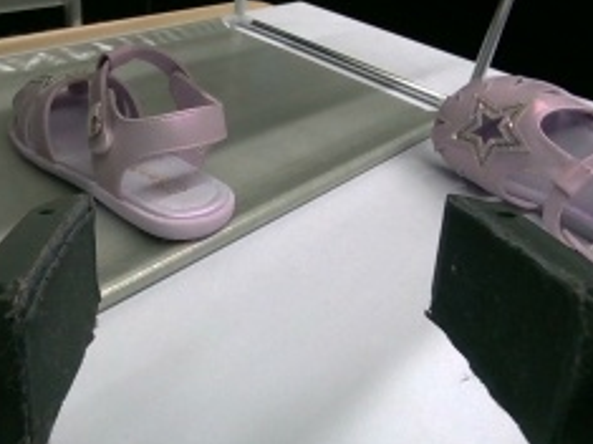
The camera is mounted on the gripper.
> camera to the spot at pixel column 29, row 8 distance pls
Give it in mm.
1696 millimeters.
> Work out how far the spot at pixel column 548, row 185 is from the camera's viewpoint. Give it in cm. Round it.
31 centimeters.
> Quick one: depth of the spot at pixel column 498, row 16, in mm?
414 millimeters.
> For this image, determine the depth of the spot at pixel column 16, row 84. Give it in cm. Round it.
37 centimeters.
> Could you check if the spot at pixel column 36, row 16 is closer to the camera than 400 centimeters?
Yes.
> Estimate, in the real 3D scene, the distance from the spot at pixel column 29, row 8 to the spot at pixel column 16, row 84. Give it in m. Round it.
1.61 meters.
